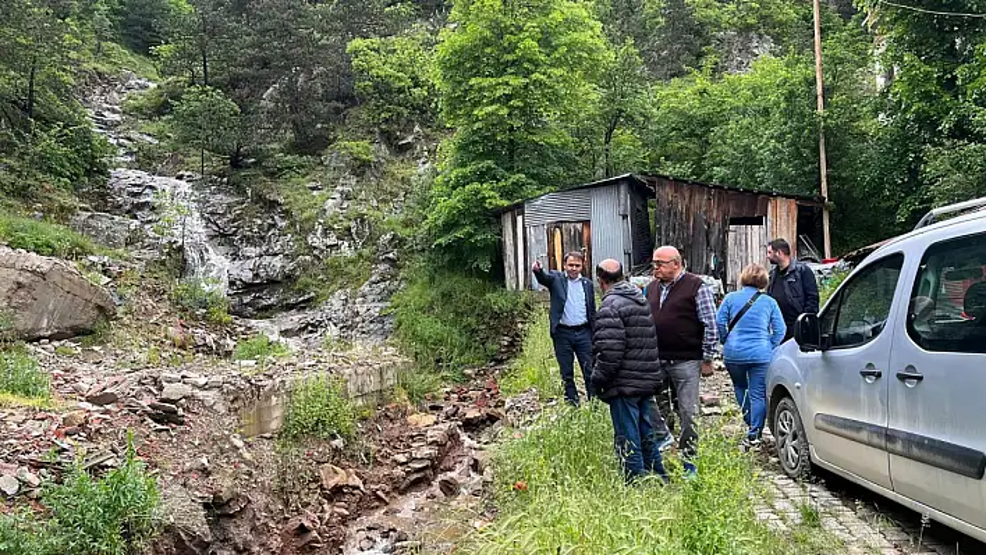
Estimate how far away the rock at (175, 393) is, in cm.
759.0
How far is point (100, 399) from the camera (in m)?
6.949
